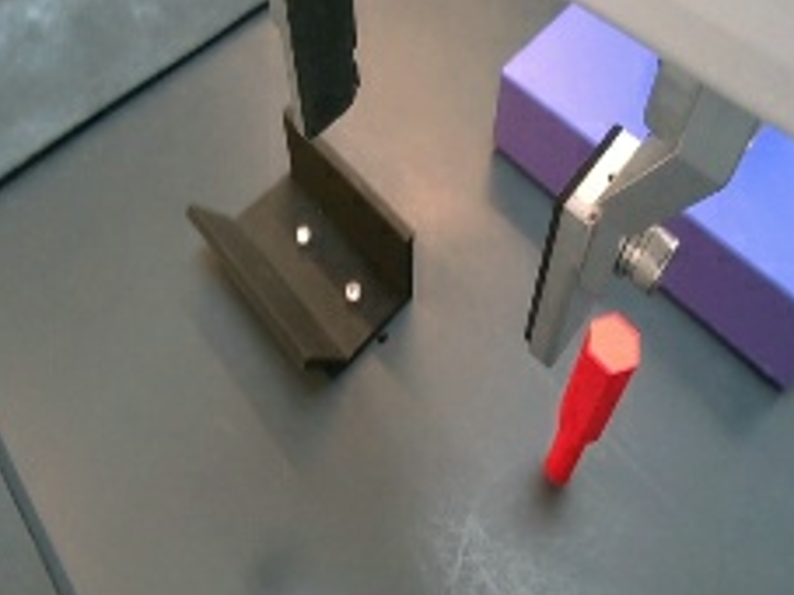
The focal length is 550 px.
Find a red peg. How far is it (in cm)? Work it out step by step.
Location: (589, 400)
Edges: (564, 390), (613, 408)
Span in pixels = √((613 - 564)² + (408 - 390)²) = 52 px
Real span ≈ 2.2 cm
Distance from the camera = focal length · real span / span in pixels = 550 · 2.2 / 52 = 23.3 cm
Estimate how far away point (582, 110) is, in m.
0.35
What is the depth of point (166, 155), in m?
0.42
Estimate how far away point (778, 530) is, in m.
0.29
